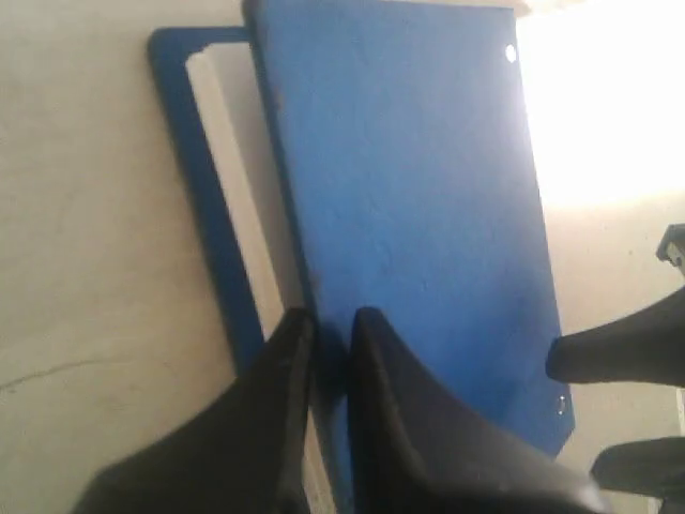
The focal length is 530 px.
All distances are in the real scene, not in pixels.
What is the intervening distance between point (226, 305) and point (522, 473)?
101 mm

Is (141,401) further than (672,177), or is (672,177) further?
(672,177)

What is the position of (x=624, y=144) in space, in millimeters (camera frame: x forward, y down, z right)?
(401, -67, 214)

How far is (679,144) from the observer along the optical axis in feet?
1.727

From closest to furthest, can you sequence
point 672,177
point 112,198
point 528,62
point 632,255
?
point 112,198, point 528,62, point 632,255, point 672,177

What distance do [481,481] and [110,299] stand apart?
97 millimetres

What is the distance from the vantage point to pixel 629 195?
40.1cm

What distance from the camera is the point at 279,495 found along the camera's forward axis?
0.166ft

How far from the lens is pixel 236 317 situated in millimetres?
147

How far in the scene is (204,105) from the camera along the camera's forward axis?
0.463 ft

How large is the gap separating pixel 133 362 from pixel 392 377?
0.070m

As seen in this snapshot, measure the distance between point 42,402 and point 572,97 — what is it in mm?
326

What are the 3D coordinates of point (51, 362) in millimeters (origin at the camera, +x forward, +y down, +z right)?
(114, 28, -62)

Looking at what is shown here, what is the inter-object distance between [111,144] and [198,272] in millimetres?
38

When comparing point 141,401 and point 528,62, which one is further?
point 528,62

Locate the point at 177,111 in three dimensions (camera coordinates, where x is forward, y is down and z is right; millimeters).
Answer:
(136, -31, -42)

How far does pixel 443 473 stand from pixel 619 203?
0.380 meters

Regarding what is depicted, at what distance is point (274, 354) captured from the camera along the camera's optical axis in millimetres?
93

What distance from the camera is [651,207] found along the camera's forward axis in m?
0.443

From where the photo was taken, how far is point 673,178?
19.81 inches

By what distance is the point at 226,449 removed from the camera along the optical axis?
0.205 feet

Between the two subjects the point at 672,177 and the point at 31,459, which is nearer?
the point at 31,459

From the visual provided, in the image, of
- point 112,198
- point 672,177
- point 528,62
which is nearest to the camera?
point 112,198
